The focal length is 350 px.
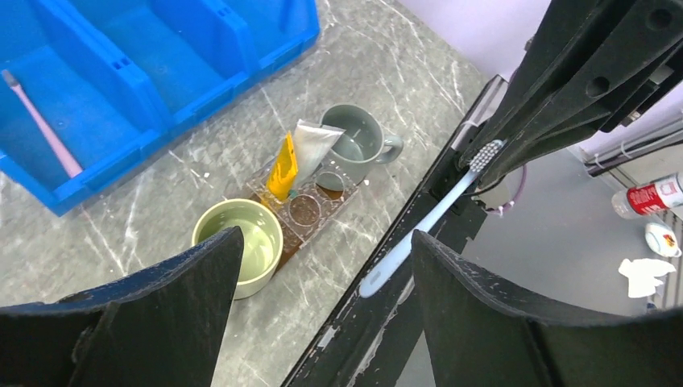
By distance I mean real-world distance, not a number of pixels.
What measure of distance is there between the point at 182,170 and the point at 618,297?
81.0 centimetres

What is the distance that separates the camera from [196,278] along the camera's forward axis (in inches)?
4.02

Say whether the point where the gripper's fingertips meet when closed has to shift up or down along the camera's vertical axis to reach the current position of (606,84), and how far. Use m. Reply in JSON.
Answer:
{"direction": "up", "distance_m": 0.069}

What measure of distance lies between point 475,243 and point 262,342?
37.8 cm

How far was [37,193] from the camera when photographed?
0.349 m

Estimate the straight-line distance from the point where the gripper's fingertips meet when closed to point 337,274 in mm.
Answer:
361

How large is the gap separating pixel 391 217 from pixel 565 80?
400mm

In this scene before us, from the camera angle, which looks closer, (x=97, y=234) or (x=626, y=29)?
(x=626, y=29)

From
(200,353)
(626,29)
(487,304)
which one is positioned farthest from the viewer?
(626,29)

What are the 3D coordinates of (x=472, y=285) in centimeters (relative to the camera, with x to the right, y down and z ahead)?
(3.3, 2.2, 8.6)

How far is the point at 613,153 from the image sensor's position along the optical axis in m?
0.732

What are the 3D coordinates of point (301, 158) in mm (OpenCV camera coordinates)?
(-44, -42, 392)

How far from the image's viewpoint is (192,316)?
99 millimetres

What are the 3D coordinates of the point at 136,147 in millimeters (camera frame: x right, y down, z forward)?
(-245, -58, 414)

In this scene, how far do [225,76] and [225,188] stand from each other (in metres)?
0.184

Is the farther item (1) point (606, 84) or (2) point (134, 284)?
(1) point (606, 84)

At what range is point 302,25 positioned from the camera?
585mm

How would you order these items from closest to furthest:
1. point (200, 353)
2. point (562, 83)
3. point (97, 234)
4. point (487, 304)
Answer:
point (487, 304), point (200, 353), point (562, 83), point (97, 234)

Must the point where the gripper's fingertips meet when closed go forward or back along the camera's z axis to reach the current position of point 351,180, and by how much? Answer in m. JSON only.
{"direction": "forward", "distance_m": 0.287}

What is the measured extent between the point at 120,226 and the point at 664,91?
51.4 cm

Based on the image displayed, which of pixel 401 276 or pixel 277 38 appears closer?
pixel 401 276

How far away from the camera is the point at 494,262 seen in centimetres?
59.3

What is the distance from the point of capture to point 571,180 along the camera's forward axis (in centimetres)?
74.1

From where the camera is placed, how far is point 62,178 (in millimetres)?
422

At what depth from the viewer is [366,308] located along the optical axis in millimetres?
492

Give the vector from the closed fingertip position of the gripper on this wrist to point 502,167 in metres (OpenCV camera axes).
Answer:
(0.100, -0.034, 0.051)

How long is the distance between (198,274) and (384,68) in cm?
65.0
